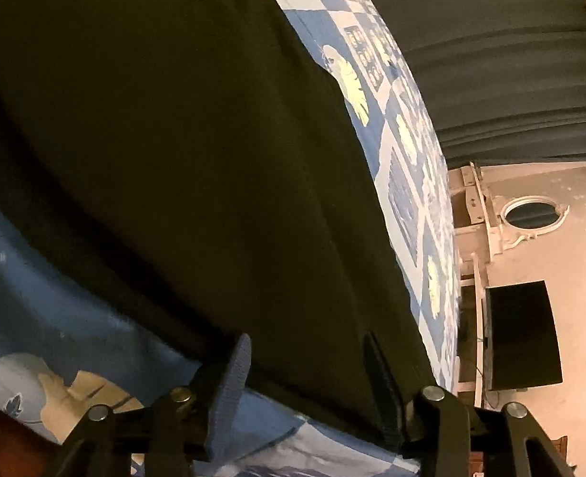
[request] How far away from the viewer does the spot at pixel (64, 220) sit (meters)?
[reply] I'd estimate 0.080 meters.
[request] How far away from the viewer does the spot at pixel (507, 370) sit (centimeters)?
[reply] Estimated at 128.8 centimeters.
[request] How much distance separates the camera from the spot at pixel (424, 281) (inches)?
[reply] It's roughly 19.9 inches from the lens.
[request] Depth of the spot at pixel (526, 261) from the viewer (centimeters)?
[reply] 200.0 centimeters or so.
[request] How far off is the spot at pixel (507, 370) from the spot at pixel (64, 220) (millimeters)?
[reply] The distance is about 2005 millimeters.
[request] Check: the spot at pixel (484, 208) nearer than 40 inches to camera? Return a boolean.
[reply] false
